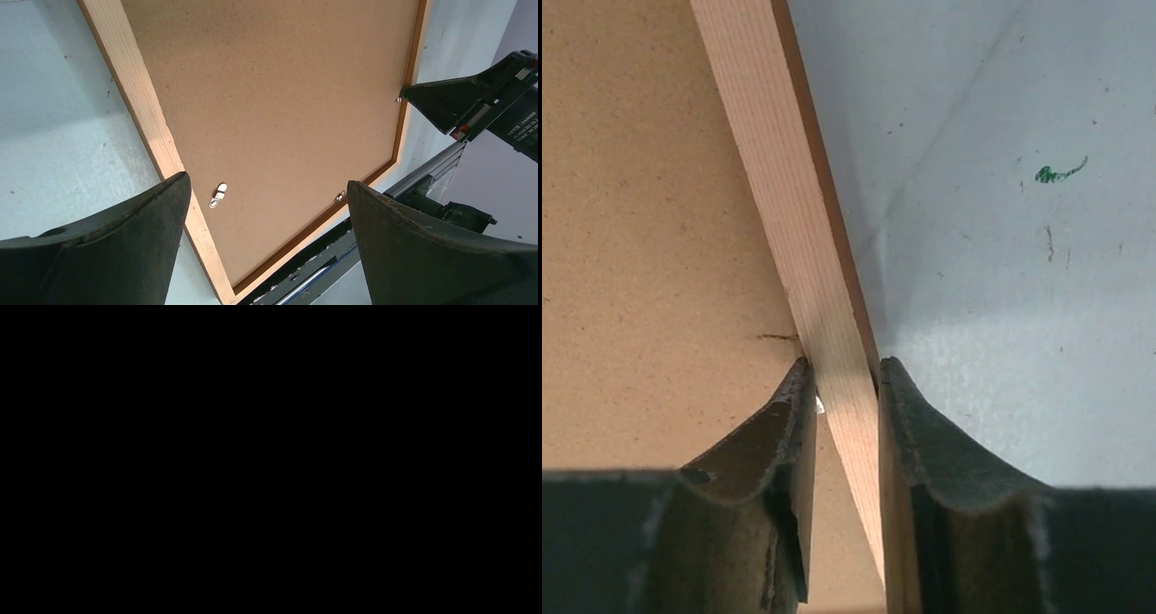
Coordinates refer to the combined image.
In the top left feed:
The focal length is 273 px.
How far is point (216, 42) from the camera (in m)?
0.178
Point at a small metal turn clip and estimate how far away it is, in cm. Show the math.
Location: (217, 194)
Opposite edges: (212, 208), (224, 183)
Apparent size = √((224 - 212)² + (208 - 183)²) = 28 px
True size ≈ 2.5 cm
Distance = focal length × true size / apparent size = 273 × 2.5 / 28 = 24.4 cm
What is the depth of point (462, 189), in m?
0.798
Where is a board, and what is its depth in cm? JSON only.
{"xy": [279, 83], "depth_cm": 22.7}
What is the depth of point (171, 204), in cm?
12.5
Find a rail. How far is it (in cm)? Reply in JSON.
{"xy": [149, 120], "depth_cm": 16.6}
